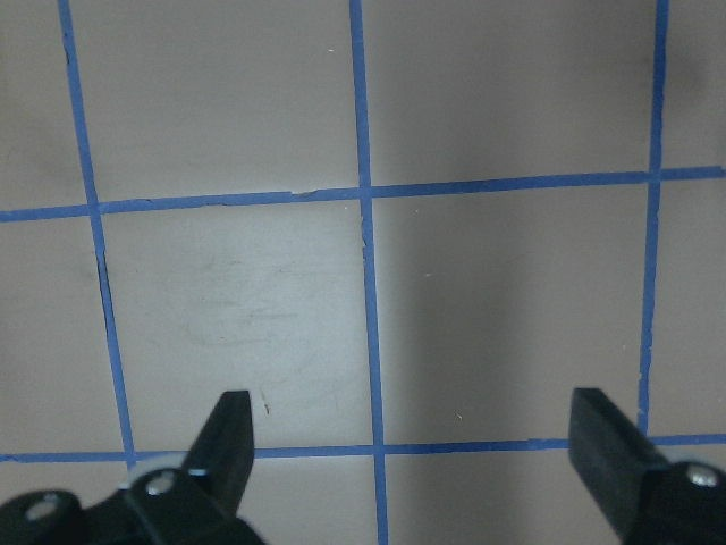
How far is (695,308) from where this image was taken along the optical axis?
0.457 m

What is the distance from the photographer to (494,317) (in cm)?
46.7

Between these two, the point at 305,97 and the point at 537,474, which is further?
the point at 537,474

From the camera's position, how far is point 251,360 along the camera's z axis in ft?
1.594

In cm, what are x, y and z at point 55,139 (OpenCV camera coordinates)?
(-27.3, -11.3, 45.6)

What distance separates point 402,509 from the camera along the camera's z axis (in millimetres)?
507

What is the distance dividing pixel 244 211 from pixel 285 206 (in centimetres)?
3.6

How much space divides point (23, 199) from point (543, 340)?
1.563ft

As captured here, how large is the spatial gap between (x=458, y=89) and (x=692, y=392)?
337mm

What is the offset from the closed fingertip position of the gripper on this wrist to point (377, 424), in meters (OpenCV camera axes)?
(-0.007, 0.104, 0.332)

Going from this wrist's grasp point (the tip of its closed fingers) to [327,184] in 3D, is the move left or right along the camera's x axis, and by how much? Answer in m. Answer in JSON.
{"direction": "left", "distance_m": 0.050}

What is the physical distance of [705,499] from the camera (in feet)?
0.300

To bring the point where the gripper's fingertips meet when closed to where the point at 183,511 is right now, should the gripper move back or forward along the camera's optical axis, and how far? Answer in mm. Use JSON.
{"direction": "back", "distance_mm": 69}

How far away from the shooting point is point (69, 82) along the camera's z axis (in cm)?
44.6

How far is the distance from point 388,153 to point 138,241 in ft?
0.764

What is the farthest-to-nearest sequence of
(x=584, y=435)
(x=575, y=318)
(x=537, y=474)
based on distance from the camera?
(x=537, y=474)
(x=575, y=318)
(x=584, y=435)

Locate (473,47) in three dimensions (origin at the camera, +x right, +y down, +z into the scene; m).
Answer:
(0.081, -0.179, 0.426)

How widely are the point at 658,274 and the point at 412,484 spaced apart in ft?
0.954

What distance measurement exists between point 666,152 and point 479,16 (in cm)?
18.9

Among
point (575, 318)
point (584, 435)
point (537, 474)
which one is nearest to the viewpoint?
point (584, 435)

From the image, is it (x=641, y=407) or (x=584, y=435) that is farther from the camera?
(x=641, y=407)

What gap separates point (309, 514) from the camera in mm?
513

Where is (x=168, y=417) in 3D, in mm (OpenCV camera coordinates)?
(-192, 139, 500)

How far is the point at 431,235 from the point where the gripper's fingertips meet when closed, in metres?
0.307

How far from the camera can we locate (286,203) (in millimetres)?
457

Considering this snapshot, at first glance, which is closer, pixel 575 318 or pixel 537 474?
pixel 575 318

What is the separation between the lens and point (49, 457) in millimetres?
514
